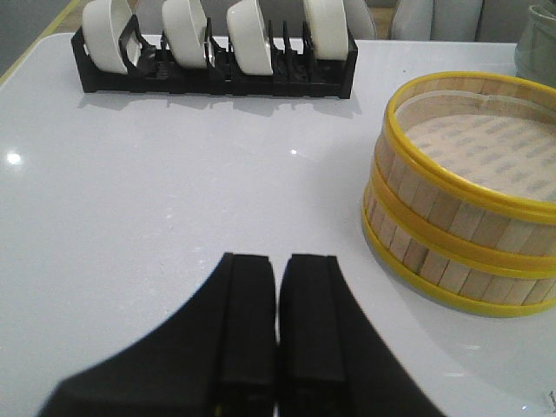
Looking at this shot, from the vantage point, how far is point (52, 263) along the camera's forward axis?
1.321 ft

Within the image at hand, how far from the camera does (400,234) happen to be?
0.389 meters

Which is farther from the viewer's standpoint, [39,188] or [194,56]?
[194,56]

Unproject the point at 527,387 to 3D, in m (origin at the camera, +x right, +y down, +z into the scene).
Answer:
(0.196, 0.156, 0.337)

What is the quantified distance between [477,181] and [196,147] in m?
0.337

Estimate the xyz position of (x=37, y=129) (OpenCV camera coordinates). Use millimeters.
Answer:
(-315, -79, 562)

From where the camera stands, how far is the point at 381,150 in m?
0.401

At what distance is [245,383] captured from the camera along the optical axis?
0.227 feet

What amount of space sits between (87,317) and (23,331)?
48 millimetres

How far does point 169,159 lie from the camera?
1.743 feet

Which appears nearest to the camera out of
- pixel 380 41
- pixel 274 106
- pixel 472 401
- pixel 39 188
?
pixel 472 401

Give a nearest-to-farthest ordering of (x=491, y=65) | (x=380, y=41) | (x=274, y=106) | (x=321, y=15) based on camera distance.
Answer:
1. (x=321, y=15)
2. (x=274, y=106)
3. (x=491, y=65)
4. (x=380, y=41)

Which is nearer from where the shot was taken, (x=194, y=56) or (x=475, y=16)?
(x=194, y=56)

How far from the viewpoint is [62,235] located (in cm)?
42.8

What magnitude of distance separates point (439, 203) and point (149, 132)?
38.9cm

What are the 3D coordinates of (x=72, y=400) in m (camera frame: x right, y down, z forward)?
(-0.028, 0.028, 0.057)

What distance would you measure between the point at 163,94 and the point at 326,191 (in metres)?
0.308

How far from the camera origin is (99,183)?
0.490m

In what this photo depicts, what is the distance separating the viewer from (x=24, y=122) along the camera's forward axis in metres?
0.570

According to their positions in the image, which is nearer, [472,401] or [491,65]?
[472,401]

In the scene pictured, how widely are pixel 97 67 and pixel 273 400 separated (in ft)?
2.126

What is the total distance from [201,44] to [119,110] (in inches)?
6.04

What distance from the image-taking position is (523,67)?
70.9cm
